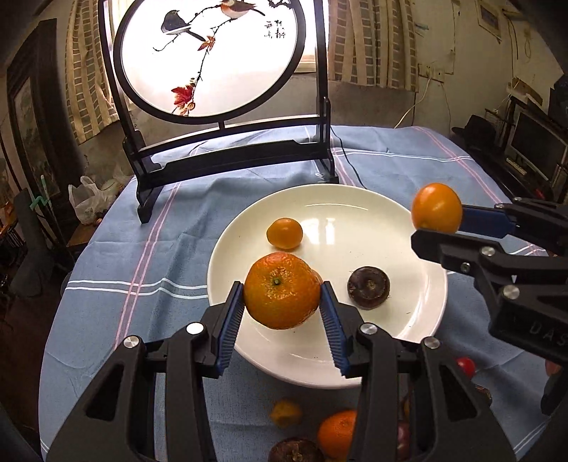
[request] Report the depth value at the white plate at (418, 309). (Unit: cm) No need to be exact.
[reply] approximately 18 cm
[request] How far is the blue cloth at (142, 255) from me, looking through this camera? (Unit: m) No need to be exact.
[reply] approximately 0.28 m
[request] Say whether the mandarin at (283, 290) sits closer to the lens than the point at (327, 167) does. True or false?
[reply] true
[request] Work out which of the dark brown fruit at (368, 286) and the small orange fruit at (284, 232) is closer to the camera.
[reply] the dark brown fruit
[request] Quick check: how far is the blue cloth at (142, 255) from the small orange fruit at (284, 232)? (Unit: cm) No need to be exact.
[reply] approximately 22 cm
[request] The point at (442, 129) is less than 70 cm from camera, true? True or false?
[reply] false
